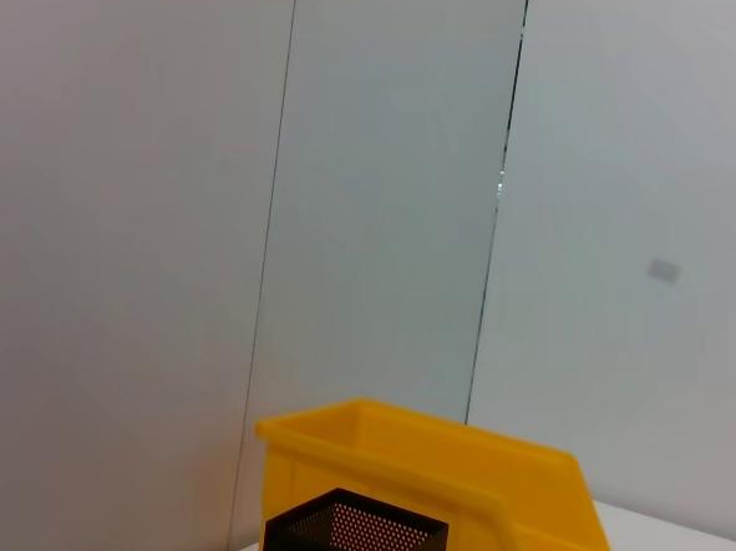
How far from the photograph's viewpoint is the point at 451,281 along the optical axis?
0.849 meters

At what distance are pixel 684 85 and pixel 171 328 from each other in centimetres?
61.1

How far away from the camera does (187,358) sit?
529 millimetres

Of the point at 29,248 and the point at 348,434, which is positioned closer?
the point at 29,248

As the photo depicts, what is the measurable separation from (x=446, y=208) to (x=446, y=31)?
179 millimetres

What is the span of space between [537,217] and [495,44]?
202mm

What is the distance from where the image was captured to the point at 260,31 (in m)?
0.544

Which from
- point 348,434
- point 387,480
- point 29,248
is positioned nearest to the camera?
point 29,248

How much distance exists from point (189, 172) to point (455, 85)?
376 mm

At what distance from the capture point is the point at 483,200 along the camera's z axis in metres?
0.889

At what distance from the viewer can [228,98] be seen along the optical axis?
52.7cm

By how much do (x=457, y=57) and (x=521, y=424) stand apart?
42.8 centimetres

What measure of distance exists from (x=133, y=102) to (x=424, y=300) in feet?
1.367

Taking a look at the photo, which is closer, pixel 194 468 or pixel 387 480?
pixel 387 480

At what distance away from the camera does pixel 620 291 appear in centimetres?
84.6

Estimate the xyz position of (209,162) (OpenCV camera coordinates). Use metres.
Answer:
(-0.108, -0.077, 0.521)

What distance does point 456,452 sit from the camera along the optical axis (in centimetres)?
57.9

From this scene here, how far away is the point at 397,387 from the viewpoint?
0.785m

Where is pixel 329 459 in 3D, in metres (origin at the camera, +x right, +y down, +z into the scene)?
(-0.025, 0.119, 0.486)

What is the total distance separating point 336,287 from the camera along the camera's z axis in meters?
0.667

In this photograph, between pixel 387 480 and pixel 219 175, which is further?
pixel 219 175

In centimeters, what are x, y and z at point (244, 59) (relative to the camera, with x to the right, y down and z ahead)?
(-8.6, -15.2, 53.5)

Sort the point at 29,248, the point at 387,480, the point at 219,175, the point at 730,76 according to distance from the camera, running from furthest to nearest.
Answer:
the point at 730,76
the point at 219,175
the point at 387,480
the point at 29,248
